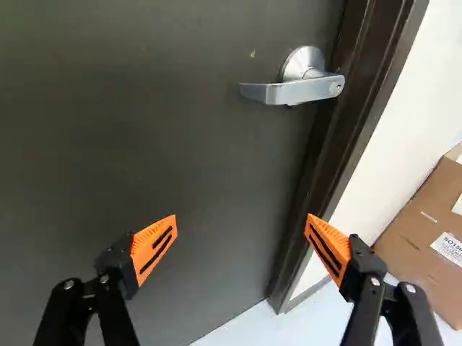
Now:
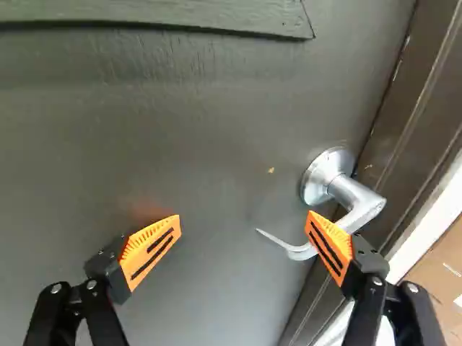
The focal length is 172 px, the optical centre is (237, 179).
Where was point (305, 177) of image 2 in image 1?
[283, 71]
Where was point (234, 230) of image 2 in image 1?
[225, 113]
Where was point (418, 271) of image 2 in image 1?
[400, 221]
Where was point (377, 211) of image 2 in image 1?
[337, 90]
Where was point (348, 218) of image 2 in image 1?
[312, 85]
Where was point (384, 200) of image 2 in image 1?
[343, 77]
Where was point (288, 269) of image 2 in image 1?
[274, 182]
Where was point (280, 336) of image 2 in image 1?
[272, 271]
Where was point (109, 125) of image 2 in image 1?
out of view
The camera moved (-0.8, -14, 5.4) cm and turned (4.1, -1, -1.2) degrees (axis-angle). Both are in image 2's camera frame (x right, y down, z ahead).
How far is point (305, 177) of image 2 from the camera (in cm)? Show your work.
Match in image 1: (283, 71)
Lens distortion: small
With the camera's turn undone = (283, 71) rotated by (-4.1, 1, 1.2) degrees = (286, 88)
Parallax in y = 88 - 177 = -89 px
Pixels from centre = 88 - 179 = -91 px
Depth = (focal length * move down - pixels from centre * move ahead) / parallax = (172 * (-14) - (-91) * 5.4) / (-89) = (-2408 - (-491.4)) / (-89) = -1916.6 / (-89) = 21.5 cm
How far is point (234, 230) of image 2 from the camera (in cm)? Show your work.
Match in image 1: (225, 113)
Lens distortion: small
With the camera's turn undone = (225, 113) rotated by (-4.1, 1, 1.2) degrees = (229, 127)
Parallax in y = 127 - 230 = -103 px
Pixels from centre = 127 - 179 = -52 px
Depth = (focal length * move down - pixels from centre * move ahead) / parallax = (172 * (-14) - (-52) * 5.4) / (-103) = (-2408 - (-280.8)) / (-103) = -2127.2 / (-103) = 20.7 cm
